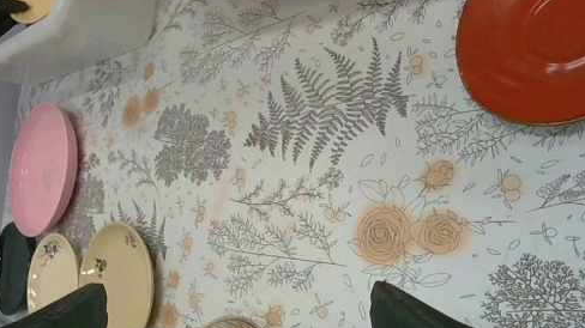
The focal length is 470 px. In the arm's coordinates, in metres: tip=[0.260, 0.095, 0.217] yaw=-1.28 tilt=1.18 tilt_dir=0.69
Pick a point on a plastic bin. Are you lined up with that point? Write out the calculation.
Plastic bin: pixel (100, 19)
Where the gripper would land if lowered straight down: (461, 297)
Gap right in the image: about -0.316 m
Gap up in the image: about 0.291 m
Image right, in the arm's axes = (cos(yaw), sin(yaw)) = (cos(-1.28), sin(-1.28)) = (0.287, -0.958)
Image up, in the arm's axes = (-sin(yaw), cos(yaw)) = (0.958, 0.287)
Move = gap right * image right + gap up * image up = -0.316 * (0.287, -0.958) + 0.291 * (0.958, 0.287) = (0.188, 0.386) m
Goal = tip + move = (0.260, 0.095) + (0.188, 0.386) = (0.448, 0.481) m
Distance to move = sqrt(0.188^2 + 0.386^2) = 0.429 m
Lined up (within 0.02 m)? 0.429 >= 0.02, so no
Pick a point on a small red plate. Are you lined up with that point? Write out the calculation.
Small red plate: pixel (542, 29)
Where the gripper would land if lowered straight down: (461, 297)
Gap right in the image: about 0.060 m
Gap up in the image: about 0.152 m
Image right, in the arm's axes = (cos(yaw), sin(yaw)) = (cos(-1.28), sin(-1.28)) = (0.287, -0.958)
Image up, in the arm's axes = (-sin(yaw), cos(yaw)) = (0.958, 0.287)
Move = gap right * image right + gap up * image up = 0.060 * (0.287, -0.958) + 0.152 * (0.958, 0.287) = (0.163, -0.014) m
Goal = tip + move = (0.260, 0.095) + (0.163, -0.014) = (0.423, 0.081) m
Distance to move = sqrt(0.163^2 + (-0.014)^2) = 0.164 m
Lined up (within 0.02 m)? 0.164 >= 0.02, so no
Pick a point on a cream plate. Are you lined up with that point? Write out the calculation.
Cream plate: pixel (115, 262)
Where the gripper would land if lowered straight down: (461, 297)
Gap right in the image: about -0.393 m
Gap up in the image: about 0.044 m
Image right, in the arm's axes = (cos(yaw), sin(yaw)) = (cos(-1.28), sin(-1.28)) = (0.287, -0.958)
Image up, in the arm's axes = (-sin(yaw), cos(yaw)) = (0.958, 0.287)
Move = gap right * image right + gap up * image up = -0.393 * (0.287, -0.958) + 0.044 * (0.958, 0.287) = (-0.071, 0.389) m
Goal = tip + move = (0.260, 0.095) + (-0.071, 0.389) = (0.189, 0.484) m
Distance to move = sqrt((-0.071)^2 + 0.389^2) = 0.395 m
Lined up (within 0.02 m)? 0.395 >= 0.02, so no
